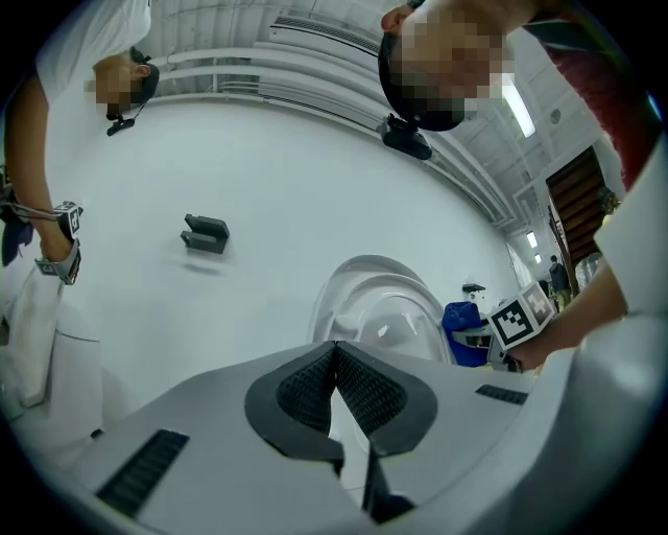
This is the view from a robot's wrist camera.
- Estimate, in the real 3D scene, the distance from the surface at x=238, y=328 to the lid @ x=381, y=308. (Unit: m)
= 0.499
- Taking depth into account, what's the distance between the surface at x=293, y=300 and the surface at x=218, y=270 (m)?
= 0.332
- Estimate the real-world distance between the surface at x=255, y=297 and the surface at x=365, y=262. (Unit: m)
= 0.433
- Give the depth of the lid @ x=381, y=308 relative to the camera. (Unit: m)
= 0.396
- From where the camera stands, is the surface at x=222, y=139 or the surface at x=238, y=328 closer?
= surface at x=238, y=328
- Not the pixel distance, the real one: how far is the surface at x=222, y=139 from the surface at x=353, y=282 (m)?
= 1.335
